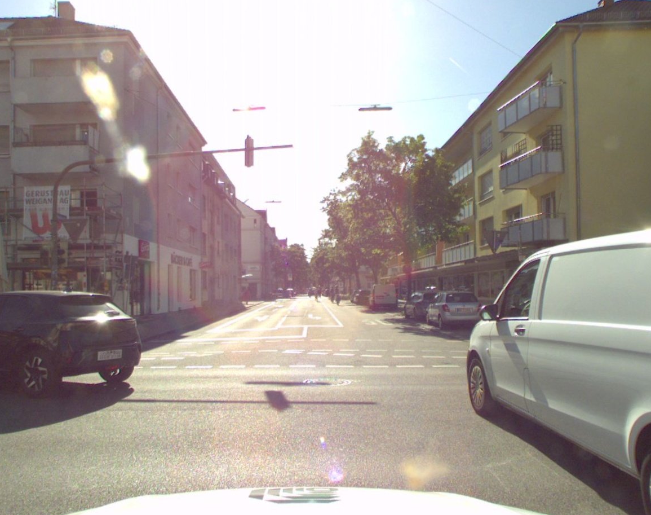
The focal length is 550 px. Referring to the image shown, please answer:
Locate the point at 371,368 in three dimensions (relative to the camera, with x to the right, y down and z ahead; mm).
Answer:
(824, 2067, 10273)

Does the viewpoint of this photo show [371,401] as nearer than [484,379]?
No

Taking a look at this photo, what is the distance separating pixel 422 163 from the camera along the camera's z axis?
2988 cm

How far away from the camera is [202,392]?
7651 millimetres

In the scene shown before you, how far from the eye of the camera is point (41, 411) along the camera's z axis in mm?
6473

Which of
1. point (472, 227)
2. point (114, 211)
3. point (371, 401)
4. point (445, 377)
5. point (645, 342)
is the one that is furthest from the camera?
point (472, 227)

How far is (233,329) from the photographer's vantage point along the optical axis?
73.9 ft

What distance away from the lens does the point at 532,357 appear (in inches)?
190

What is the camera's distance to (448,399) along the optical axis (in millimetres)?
7173

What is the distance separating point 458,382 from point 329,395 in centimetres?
240

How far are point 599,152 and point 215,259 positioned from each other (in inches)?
1179

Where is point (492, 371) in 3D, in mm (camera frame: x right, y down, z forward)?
(1738, 1194, 5891)

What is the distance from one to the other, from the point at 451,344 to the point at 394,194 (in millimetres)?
14712

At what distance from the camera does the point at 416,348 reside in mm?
14187

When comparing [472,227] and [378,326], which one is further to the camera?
[472,227]

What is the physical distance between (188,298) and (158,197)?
8.68 metres

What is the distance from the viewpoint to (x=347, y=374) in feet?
31.3

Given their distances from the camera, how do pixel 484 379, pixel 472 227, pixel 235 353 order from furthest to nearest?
pixel 472 227
pixel 235 353
pixel 484 379

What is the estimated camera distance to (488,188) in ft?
112

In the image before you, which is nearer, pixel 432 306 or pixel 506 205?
pixel 432 306

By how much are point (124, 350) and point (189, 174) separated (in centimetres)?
2905

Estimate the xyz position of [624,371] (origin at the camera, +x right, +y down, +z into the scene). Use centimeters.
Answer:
(183, 70, 351)

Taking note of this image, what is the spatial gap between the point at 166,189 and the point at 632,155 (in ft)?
72.4
